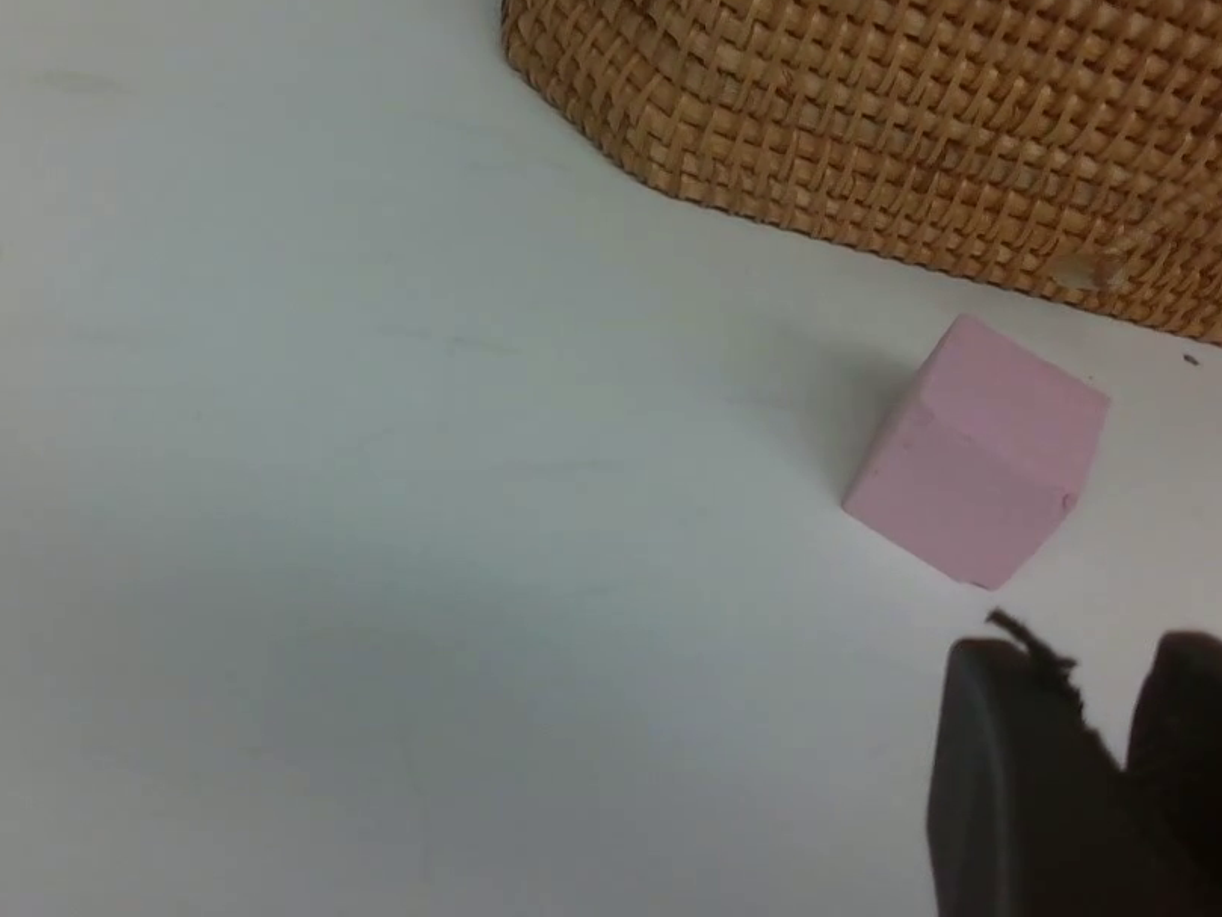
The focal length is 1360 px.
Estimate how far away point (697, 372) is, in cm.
29.3
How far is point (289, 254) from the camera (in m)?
0.277
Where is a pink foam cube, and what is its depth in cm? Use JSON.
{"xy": [970, 481], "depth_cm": 25.6}
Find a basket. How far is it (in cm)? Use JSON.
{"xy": [1098, 68], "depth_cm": 30.1}
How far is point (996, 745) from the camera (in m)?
0.096
